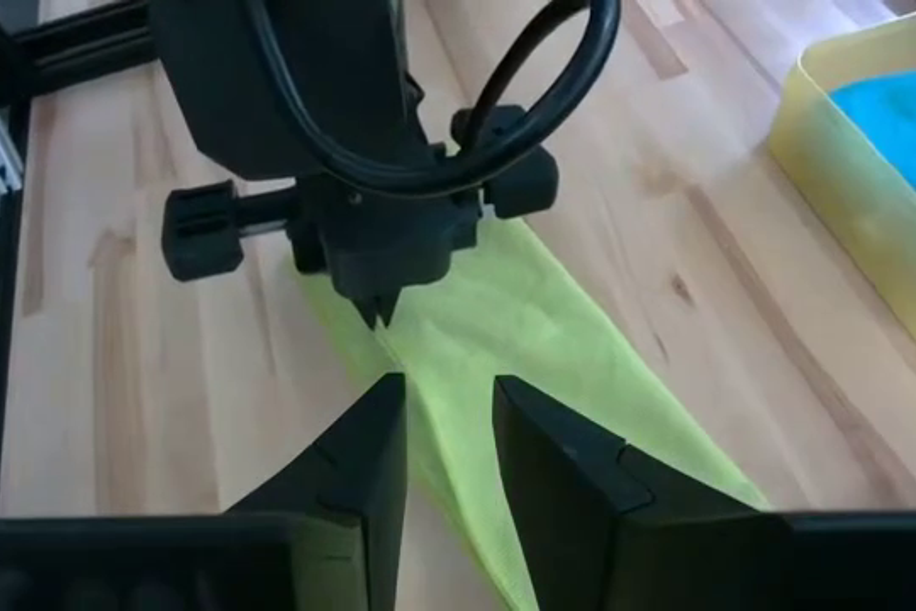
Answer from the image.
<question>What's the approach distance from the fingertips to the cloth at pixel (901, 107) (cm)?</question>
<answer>26.1 cm</answer>
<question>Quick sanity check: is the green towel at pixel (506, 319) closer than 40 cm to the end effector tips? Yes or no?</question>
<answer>yes</answer>
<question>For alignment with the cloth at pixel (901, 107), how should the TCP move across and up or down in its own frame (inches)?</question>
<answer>right by 11.4 in / up by 1.9 in</answer>
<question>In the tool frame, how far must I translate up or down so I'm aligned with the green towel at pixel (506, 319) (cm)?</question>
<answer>down by 7.7 cm</answer>
